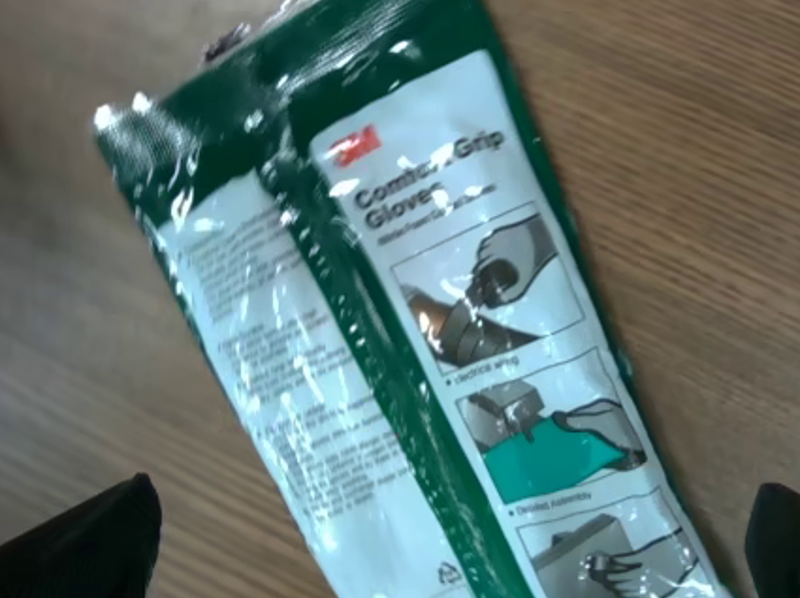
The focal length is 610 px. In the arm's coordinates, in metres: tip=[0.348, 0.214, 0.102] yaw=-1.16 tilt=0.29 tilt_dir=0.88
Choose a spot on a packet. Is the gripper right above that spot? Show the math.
Packet: at (339, 187)
Going straight down, the gripper lands at: (495, 350)
Gap right in the picture ≈ -0.050 m
Gap up in the picture ≈ 0.049 m
Picture right, in the arm's axes = (cos(yaw), sin(yaw)) = (cos(-1.16), sin(-1.16)) = (0.399, -0.917)
Picture up, in the arm's axes = (-sin(yaw), cos(yaw)) = (0.917, 0.399)
Move = gap right × picture right + gap up × picture up = -0.050 × (0.399, -0.917) + 0.049 × (0.917, 0.399) = (0.025, 0.065) m
New position = tip + move = (0.348, 0.214) + (0.025, 0.065) = (0.373, 0.279) m
Distance to move = √(0.025² + 0.065²) = 0.070 m
Lined up (within 0.02 m)? 0.070 ≥ 0.02, so no
